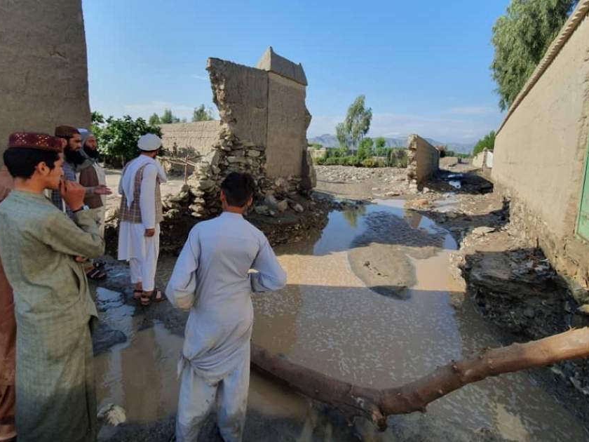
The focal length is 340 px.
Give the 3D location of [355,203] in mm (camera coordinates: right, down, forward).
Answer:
(2150, -642, 12240)

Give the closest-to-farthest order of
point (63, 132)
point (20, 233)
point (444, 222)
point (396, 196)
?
point (20, 233) < point (63, 132) < point (444, 222) < point (396, 196)

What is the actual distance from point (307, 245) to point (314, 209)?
2.09 metres

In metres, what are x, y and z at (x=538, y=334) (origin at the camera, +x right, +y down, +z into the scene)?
(2.37, 1.10, 3.42)

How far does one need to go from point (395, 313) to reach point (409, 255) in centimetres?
261

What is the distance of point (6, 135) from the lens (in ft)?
10.9

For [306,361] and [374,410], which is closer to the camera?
[374,410]

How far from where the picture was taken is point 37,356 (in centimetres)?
148

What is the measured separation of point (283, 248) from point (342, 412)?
4.56 m

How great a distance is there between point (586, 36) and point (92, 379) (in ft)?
19.9

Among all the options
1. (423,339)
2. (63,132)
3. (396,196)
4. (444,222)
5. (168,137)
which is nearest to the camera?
(63,132)

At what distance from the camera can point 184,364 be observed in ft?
6.02

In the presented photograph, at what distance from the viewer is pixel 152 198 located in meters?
3.34

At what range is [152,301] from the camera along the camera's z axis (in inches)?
144

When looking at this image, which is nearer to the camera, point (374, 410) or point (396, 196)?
point (374, 410)

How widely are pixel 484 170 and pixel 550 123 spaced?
19850mm

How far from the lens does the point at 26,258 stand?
1403 mm

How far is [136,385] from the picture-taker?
95.5 inches

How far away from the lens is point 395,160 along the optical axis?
32764 millimetres

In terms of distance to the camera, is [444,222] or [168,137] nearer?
[444,222]

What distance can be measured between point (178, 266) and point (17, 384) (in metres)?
0.89

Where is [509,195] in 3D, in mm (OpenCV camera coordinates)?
(5989, -719, 9775)

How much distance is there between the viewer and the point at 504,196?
10845mm
